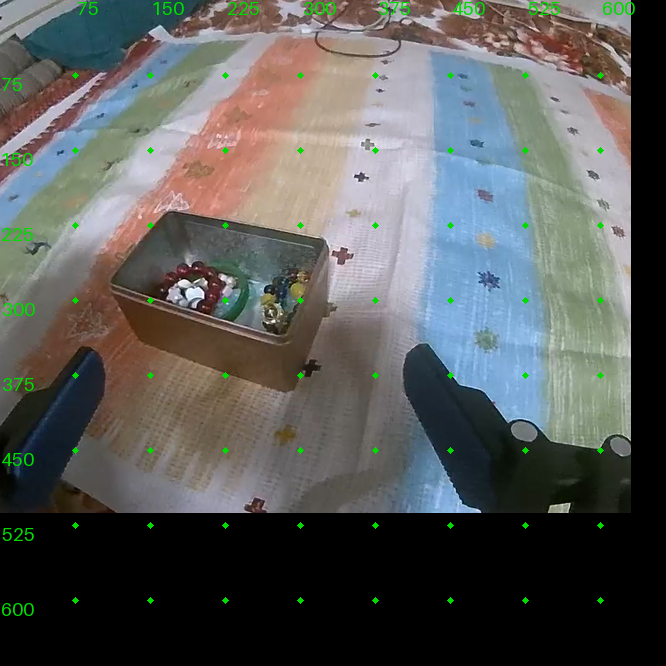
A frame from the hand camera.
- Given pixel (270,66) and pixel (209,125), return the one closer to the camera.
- Pixel (209,125).
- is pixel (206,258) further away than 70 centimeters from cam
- No.
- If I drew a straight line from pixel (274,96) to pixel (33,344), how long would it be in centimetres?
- 46.7 centimeters.
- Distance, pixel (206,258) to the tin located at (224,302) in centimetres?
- 4.7 centimeters.
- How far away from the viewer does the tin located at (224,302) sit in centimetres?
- 30.9 centimeters.
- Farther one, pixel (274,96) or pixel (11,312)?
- Pixel (274,96).
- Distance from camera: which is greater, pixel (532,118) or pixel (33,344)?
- Pixel (532,118).
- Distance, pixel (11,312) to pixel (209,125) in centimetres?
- 35.3 centimeters.
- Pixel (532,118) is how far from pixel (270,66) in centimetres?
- 45.3 centimeters.
